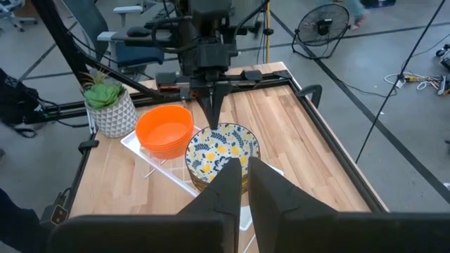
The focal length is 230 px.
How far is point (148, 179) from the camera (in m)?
0.629
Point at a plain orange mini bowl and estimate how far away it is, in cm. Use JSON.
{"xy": [164, 126], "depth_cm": 52.8}
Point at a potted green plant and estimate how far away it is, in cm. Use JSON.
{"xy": [108, 102], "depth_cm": 67.4}
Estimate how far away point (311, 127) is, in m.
0.729
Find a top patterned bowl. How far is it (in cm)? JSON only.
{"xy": [228, 143], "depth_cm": 43.0}
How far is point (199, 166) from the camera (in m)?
0.407
